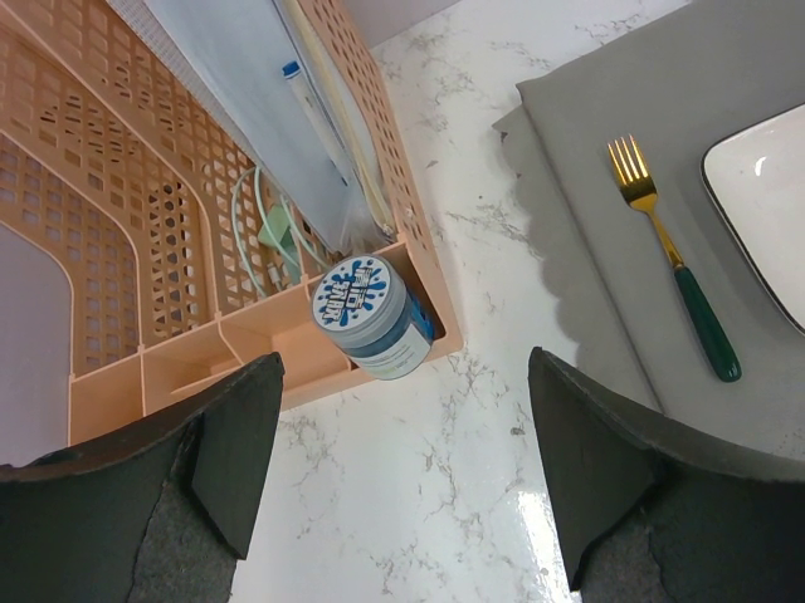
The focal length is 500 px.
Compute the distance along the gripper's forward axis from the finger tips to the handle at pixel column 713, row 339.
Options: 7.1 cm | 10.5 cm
10.5 cm
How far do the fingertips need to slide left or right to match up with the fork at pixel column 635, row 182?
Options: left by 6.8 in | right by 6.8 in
right by 6.8 in
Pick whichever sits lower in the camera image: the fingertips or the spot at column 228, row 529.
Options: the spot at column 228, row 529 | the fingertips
the spot at column 228, row 529
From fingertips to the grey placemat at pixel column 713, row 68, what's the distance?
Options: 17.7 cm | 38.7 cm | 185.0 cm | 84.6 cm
38.7 cm
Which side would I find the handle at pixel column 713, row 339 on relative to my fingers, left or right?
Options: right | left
right
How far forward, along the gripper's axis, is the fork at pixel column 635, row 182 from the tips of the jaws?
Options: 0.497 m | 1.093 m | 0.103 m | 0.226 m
0.226 m
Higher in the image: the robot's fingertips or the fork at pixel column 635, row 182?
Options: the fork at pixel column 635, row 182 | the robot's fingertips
the fork at pixel column 635, row 182
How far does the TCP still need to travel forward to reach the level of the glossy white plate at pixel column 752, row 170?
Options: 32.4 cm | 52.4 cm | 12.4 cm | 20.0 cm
20.0 cm
